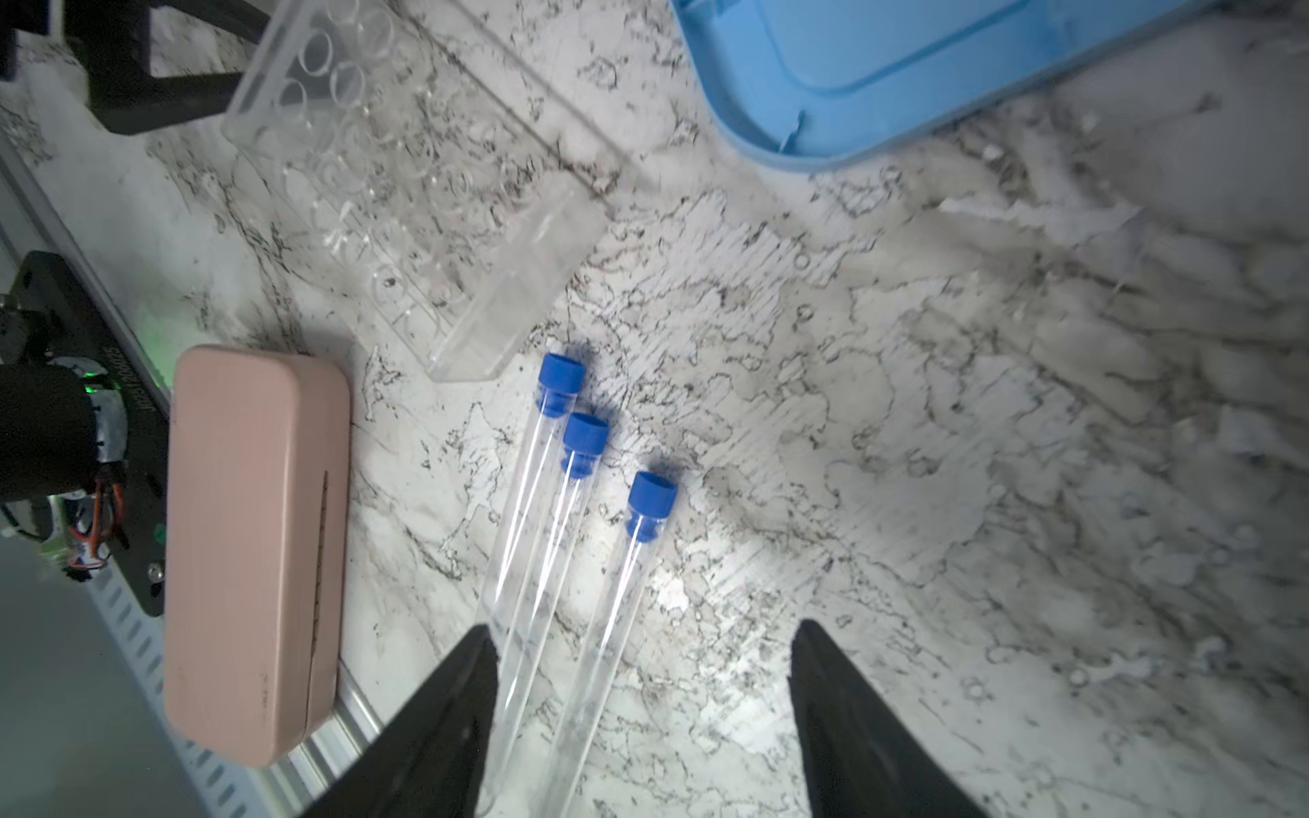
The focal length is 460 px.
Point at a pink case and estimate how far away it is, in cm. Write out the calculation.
Pixel: (254, 553)
Endpoints: (248, 767), (263, 351)
Size in the image = √((263 - 248)² + (767 - 351)²) = 416 px
True size ≈ 16.2 cm
Distance from the camera = focal length × true size / size in the image = 460 × 16.2 / 416 = 17.9 cm
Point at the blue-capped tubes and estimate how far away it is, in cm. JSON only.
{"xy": [622, 588], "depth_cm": 17.1}
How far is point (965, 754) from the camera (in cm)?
14.1
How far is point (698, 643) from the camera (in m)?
0.164
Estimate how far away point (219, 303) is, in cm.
22.9
